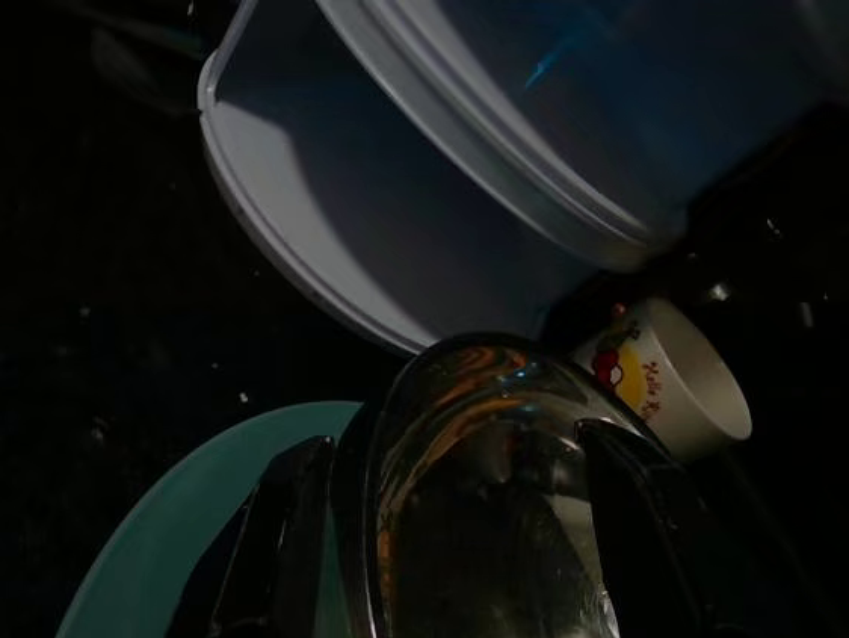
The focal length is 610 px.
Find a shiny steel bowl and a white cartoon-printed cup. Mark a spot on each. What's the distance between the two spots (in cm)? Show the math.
Shiny steel bowl: at (511, 529), depth ≈ 17.3 cm
White cartoon-printed cup: at (677, 380), depth ≈ 32.5 cm
Offset across the image ≈ 12.0 cm
Depth offset = 32.5 - 17.3 = 15.2 cm
Total distance = sqrt(offset across the image^2 + depth offset^2) = sqrt(12.0^2 + 15.2^2) = 19.4 cm
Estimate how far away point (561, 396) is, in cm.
17.8
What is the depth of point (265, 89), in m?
0.313
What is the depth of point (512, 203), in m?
0.204
